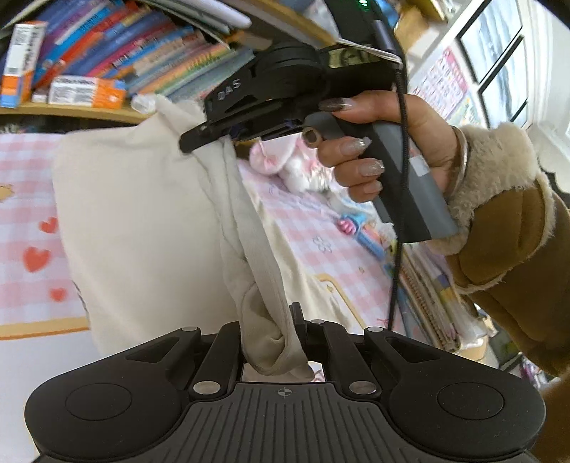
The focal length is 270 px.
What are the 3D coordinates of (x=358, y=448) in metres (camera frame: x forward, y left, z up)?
(0.038, -0.014, -0.039)

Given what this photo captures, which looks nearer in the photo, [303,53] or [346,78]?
[303,53]

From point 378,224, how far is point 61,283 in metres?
0.665

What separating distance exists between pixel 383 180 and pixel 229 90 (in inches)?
4.71

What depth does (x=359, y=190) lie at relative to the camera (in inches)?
7.22

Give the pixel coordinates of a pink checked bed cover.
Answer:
[25, 178]

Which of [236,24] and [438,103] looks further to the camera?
[438,103]

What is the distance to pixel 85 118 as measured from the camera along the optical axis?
0.335m

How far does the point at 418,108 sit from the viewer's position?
0.479 feet

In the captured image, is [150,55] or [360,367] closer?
[360,367]

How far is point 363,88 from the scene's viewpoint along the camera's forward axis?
151mm

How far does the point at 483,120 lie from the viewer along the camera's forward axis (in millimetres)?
1431

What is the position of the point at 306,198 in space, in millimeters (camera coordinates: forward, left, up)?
(596, -47, 104)

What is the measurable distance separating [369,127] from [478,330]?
0.491 m

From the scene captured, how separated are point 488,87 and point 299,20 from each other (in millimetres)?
1623

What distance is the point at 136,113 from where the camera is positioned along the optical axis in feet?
1.294

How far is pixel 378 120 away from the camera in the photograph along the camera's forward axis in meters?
0.156

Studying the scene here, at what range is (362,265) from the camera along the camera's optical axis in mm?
523

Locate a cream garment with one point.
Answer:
(143, 221)
